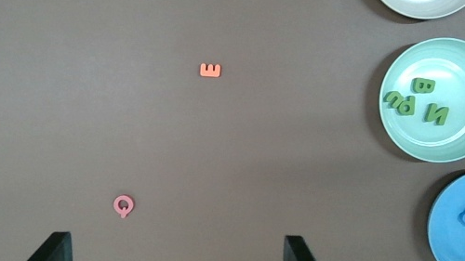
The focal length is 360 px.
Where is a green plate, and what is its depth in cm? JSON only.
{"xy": [443, 75], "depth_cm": 58.3}
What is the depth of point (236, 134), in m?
0.602
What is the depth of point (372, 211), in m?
0.604
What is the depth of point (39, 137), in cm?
60.9
